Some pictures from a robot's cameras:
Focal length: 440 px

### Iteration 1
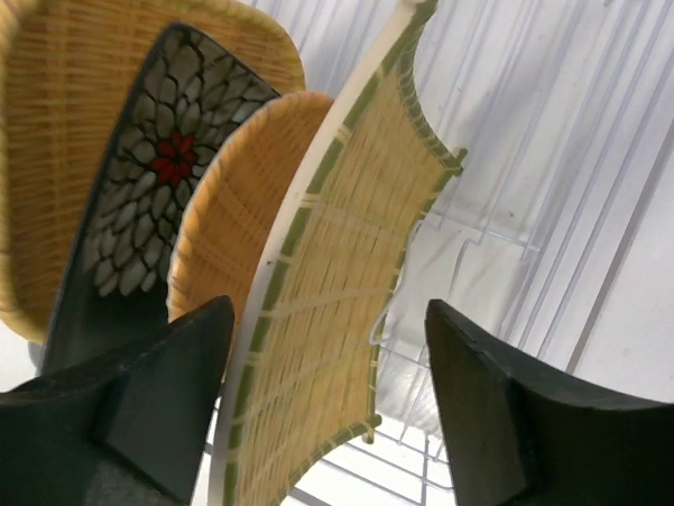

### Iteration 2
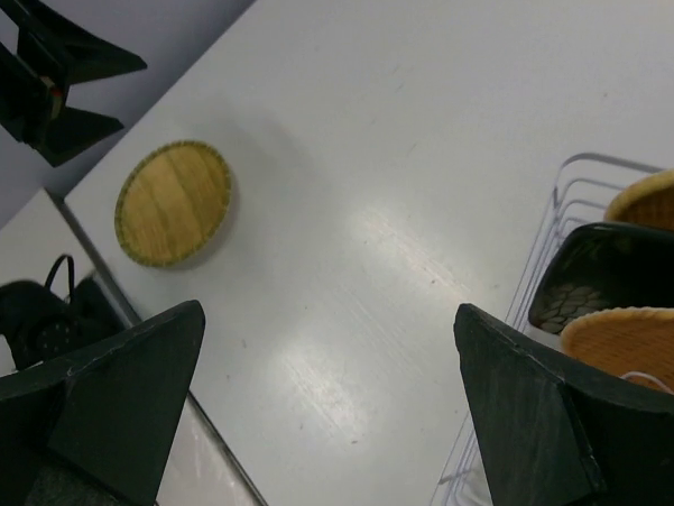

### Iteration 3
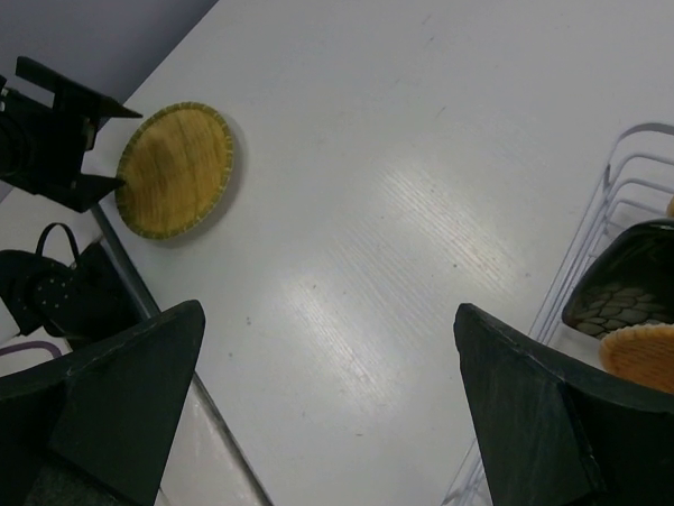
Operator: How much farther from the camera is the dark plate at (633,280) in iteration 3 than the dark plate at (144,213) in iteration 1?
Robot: 1.5 inches.
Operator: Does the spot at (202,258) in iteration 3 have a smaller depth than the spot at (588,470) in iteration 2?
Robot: No.
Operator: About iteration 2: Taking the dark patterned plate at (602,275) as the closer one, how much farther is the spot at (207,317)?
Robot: 9.3 inches.
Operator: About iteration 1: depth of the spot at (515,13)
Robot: 13.0 inches.
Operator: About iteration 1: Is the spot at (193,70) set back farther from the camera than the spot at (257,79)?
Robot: No.
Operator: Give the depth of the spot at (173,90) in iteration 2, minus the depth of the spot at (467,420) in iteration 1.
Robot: 22.3 inches.
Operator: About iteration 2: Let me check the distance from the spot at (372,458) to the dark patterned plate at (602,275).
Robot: 10.6 inches.
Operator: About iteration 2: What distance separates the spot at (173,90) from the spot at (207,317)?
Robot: 14.3 inches.
